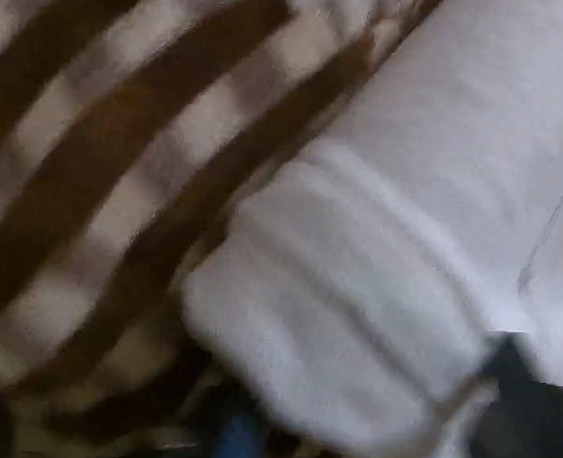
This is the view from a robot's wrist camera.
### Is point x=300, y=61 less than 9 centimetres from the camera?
nope

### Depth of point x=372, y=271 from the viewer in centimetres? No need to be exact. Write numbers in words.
ten centimetres

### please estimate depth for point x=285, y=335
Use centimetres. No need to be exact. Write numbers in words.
ten centimetres

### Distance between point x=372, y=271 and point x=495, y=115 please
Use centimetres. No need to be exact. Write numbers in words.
five centimetres

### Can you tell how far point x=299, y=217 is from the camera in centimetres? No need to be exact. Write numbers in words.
ten centimetres

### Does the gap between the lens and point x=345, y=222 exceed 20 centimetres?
nope

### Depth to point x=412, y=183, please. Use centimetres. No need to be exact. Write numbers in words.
eleven centimetres

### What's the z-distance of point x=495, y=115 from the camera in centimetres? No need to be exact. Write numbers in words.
eleven centimetres

